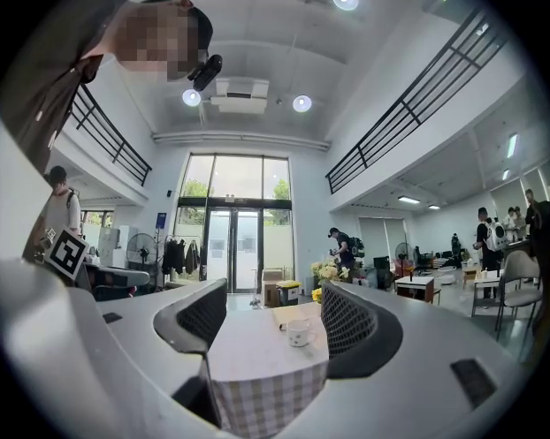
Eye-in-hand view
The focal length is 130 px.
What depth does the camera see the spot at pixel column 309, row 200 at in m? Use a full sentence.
The spot at pixel column 309, row 200 sits 3.92 m from the camera.
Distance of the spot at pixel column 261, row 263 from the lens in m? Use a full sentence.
The distance from the camera to the spot at pixel column 261, row 263 is 3.48 m.
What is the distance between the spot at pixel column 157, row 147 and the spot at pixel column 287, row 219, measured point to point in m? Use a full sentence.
The straight-line distance between the spot at pixel column 157, row 147 and the spot at pixel column 287, row 219 is 5.17 m.
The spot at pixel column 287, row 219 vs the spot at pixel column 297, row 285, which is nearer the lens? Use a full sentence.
Out of the spot at pixel column 287, row 219 and the spot at pixel column 297, row 285, closest to the camera is the spot at pixel column 297, row 285.
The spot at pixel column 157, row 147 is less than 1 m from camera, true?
No
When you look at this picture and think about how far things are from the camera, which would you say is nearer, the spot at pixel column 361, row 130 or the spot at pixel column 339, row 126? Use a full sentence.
For the spot at pixel column 361, row 130 versus the spot at pixel column 339, row 126, closer to the camera is the spot at pixel column 361, row 130.
